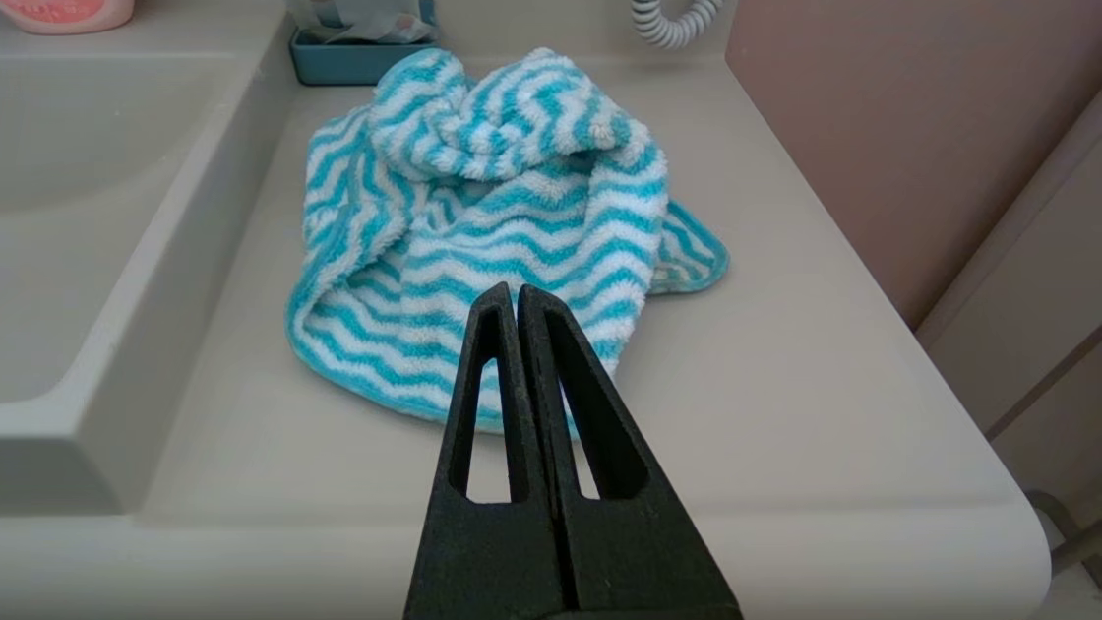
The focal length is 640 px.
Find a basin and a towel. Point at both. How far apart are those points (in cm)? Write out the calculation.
Basin: at (54, 171), depth: about 45.9 cm
Towel: at (487, 181), depth: about 34.0 cm
Difference in the image plane: about 31.2 cm
Depth difference = 45.9 - 34.0 = 11.9 cm
Straight-line distance = sqrt(difference in the image plane^2 + depth difference^2) = sqrt(31.2^2 + 11.9^2) = 33.4 cm
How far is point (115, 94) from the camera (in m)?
0.435
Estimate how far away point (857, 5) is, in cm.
48.9
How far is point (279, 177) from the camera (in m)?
0.419
